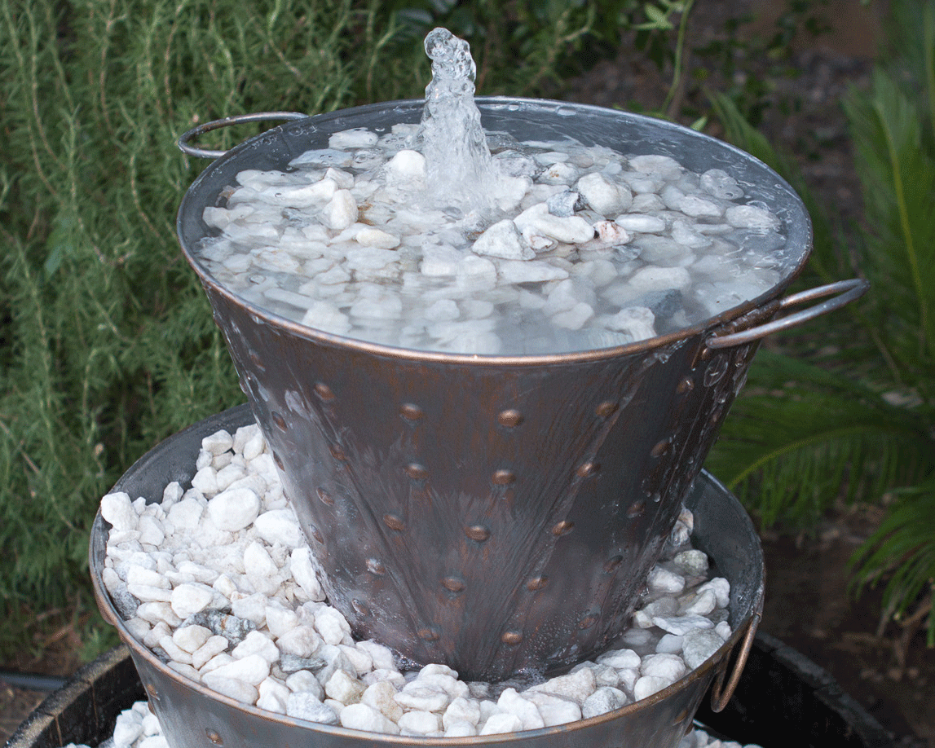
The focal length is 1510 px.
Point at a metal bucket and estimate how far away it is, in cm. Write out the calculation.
Position in the image: (496, 439)
Edges: (304, 528), (865, 285)
Span in the image = sqrt((865 - 304)^2 + (528 - 285)^2) = 611 px
Physical span ≈ 34.8 cm
Distance from the camera = focal length * physical span / span in the image = 1510 * 34.8 / 611 = 86.0 cm
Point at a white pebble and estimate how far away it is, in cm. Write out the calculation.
Position in the image: (503, 242)
Edges: (478, 238), (535, 253)
Span in the image = sqrt((535 - 478)^2 + (253 - 238)^2) = 59 px
Physical span ≈ 3.4 cm
Distance from the camera = focal length * physical span / span in the image = 1510 * 3.4 / 59 = 87.0 cm
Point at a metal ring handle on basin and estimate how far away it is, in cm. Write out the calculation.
Position in the image: (799, 317)
Edges: (708, 347), (866, 281)
Span in the image = sqrt((866 - 708)^2 + (347 - 281)^2) = 171 px
Physical span ≈ 9.1 cm
Distance from the camera = focal length * physical span / span in the image = 1510 * 9.1 / 171 = 80.4 cm
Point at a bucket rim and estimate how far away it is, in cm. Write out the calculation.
Position in the image: (513, 358)
Edges: (176, 232), (812, 246)
Span in the image = sqrt((812 - 176)^2 + (246 - 232)^2) = 636 px
Physical span ≈ 34.5 cm
Distance from the camera = focal length * physical span / span in the image = 1510 * 34.5 / 636 = 81.9 cm
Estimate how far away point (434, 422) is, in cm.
80.5
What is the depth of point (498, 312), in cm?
81.9
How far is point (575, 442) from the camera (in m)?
0.819
